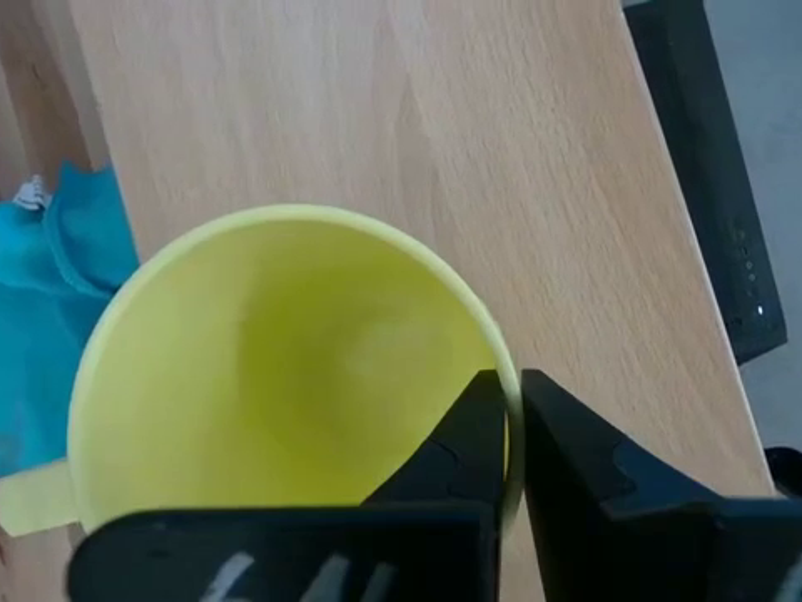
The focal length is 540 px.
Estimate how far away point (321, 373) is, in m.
0.142
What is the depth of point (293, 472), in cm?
13.5
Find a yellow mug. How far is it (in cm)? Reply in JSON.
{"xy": [294, 340], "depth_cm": 13.5}
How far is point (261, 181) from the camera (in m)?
0.200
